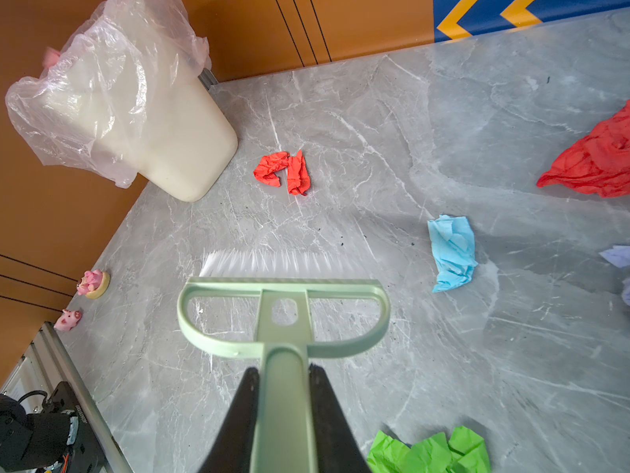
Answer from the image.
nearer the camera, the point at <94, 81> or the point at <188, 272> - the point at <94, 81>
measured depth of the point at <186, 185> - 18.8 in
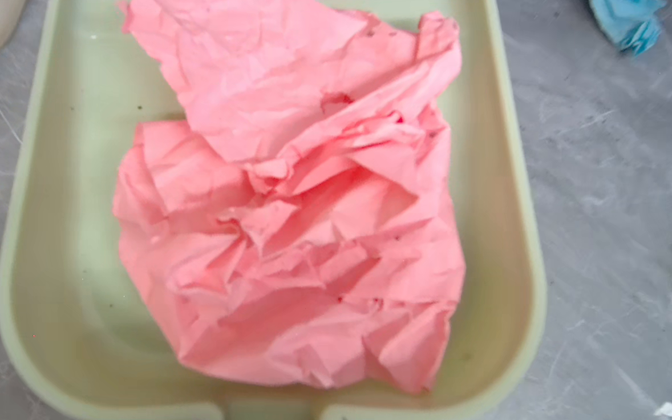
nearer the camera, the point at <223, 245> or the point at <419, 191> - the point at <223, 245>
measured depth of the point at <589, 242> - 10.7 in
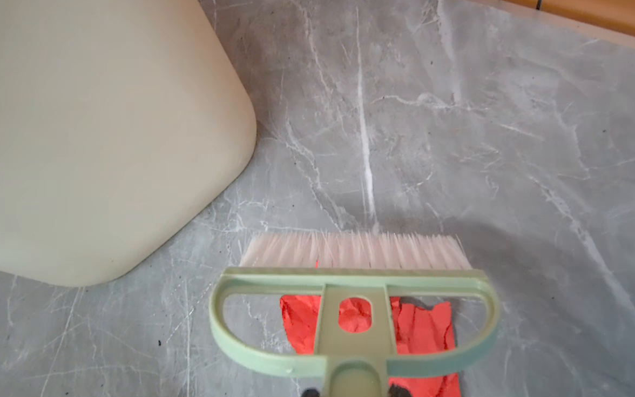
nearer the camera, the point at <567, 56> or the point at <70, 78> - the point at <70, 78>
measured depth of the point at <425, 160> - 9.4 in
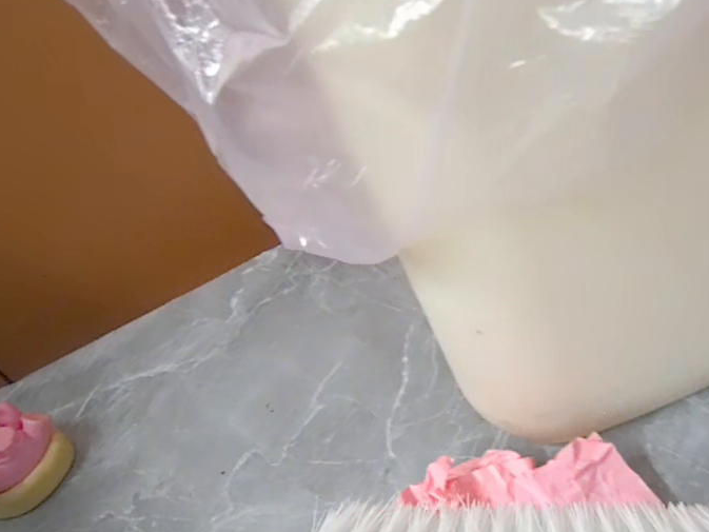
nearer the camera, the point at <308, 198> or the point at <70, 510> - the point at <308, 198>
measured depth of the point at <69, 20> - 18.1 in
